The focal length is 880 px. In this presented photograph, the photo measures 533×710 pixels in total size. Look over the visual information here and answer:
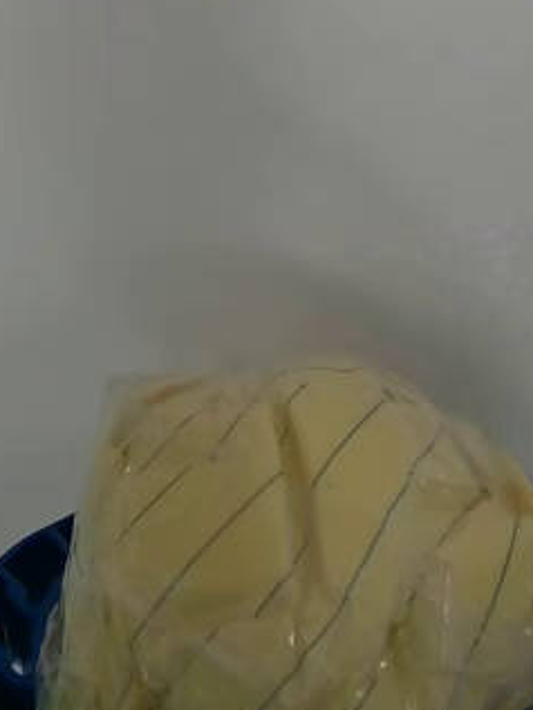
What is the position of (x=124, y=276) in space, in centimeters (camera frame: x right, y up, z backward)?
(-2.4, 1.3, -14.9)

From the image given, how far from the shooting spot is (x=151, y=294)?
0.149m

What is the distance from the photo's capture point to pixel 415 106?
0.141 metres

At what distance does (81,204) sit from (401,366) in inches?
2.37

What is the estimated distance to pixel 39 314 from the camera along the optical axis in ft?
0.497

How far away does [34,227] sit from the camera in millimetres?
149

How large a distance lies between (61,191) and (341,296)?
0.165ft

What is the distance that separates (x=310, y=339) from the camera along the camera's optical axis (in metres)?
0.148

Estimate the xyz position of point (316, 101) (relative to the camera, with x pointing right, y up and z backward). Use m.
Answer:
(0.008, 0.042, -0.142)

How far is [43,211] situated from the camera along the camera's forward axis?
14.9cm

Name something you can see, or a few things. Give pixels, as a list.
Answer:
- trash (321, 592)

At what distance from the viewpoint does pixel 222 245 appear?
147 mm

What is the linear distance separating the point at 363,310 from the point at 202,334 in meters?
0.027

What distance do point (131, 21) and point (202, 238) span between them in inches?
1.51

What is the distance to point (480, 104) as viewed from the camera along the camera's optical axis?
0.140 m
